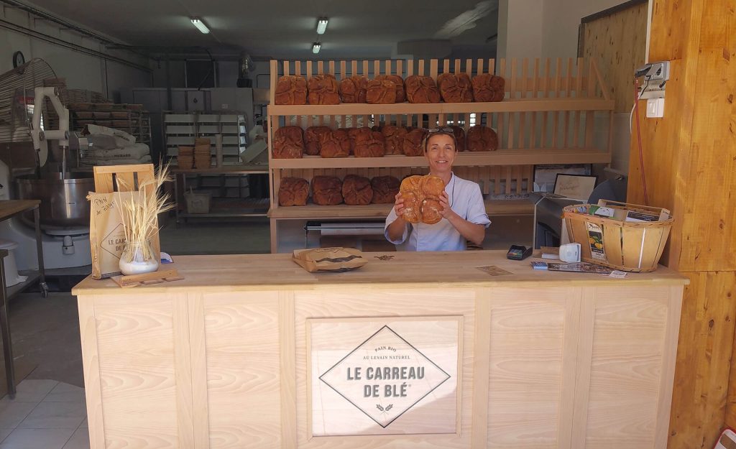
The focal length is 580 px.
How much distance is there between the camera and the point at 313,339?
213 centimetres

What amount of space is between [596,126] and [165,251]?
17.0ft

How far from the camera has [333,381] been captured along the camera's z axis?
2162mm

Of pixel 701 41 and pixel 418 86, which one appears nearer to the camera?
pixel 701 41

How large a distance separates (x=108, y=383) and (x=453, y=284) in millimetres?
1311

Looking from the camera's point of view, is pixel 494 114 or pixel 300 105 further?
pixel 494 114

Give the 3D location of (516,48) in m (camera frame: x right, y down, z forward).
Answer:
(1.52, -1.80, 5.95)

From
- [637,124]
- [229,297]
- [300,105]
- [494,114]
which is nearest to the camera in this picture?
[229,297]

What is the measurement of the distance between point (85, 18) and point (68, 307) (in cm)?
646

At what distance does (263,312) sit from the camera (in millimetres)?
2113

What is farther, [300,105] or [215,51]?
[215,51]

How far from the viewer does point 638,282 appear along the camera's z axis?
2.18 metres

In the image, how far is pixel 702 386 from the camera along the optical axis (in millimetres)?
2447

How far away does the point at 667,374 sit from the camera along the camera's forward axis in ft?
7.35

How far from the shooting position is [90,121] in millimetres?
9008

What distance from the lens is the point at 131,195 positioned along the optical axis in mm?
2172

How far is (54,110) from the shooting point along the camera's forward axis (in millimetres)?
5844

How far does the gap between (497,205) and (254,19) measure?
669cm

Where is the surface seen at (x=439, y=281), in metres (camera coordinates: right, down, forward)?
(0.26, 0.21, 2.13)

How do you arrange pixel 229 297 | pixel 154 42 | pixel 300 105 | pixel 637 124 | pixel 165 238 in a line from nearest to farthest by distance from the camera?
pixel 229 297
pixel 637 124
pixel 300 105
pixel 165 238
pixel 154 42

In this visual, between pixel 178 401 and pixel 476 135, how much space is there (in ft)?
11.3

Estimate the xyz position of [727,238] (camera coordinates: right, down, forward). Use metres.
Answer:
(1.47, 0.06, 2.37)

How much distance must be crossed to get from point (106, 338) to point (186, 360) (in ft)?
0.96
